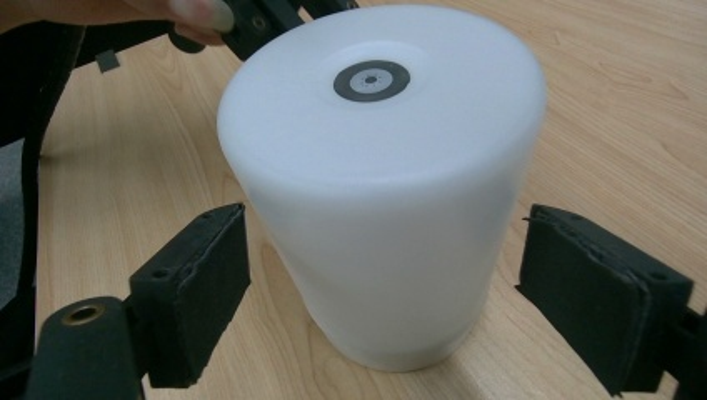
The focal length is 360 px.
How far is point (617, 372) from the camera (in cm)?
6.5
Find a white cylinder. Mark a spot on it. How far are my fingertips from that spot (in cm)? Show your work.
Where the fingertips would meet: at (381, 220), depth ~ 11.2 cm
White cylinder: at (381, 112), depth ~ 7.1 cm
Ahead = object depth - fingertip depth = 7.1 - 11.2 = -4.1 cm
Right of the fingertips ~ -0.3 cm
Down from the fingertips ~ -2.4 cm
Straight-line distance = sqrt(ahead**2 + right**2 + down**2) = sqrt((-4.1)**2 + (-0.3)**2 + (-2.4)**2) = 4.8 cm
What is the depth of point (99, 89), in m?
0.37
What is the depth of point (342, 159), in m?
0.07
